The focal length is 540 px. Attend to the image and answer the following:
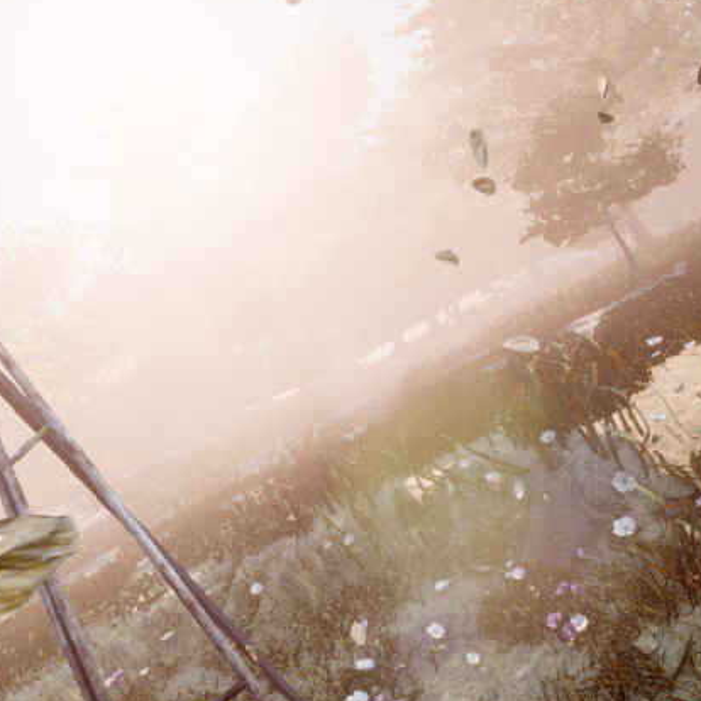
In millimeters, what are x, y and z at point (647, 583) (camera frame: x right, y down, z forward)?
(2942, 2300, 5831)

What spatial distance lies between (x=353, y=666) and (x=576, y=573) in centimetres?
306

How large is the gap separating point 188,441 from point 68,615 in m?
64.2

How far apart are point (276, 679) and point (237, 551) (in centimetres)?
694

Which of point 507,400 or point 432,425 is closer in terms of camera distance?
point 507,400

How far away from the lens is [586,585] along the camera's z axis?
6.62 metres

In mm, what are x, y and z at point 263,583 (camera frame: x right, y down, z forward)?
(-1695, 4350, 10456)

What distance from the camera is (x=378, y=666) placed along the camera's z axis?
7.16 metres

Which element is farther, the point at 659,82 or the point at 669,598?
the point at 659,82

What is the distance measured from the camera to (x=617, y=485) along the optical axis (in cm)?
693

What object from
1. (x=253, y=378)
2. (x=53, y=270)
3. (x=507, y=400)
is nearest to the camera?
(x=507, y=400)

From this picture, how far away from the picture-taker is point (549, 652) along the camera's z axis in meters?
5.97

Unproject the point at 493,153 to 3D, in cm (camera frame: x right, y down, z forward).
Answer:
(944, -1334, 3623)

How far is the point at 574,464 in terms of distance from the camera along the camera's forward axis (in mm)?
8057

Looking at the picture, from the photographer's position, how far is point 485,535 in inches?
380

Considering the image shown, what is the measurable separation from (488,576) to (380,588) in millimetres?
2021

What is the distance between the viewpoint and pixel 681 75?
3577cm

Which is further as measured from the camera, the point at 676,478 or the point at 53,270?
the point at 53,270

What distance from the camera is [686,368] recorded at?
9.70 meters

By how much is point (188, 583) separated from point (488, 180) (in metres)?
6.53

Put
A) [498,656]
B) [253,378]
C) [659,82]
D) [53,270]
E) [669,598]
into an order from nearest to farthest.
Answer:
[669,598] → [498,656] → [659,82] → [53,270] → [253,378]

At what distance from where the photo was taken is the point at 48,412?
3.82 metres

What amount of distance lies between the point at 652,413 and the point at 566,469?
4.49ft
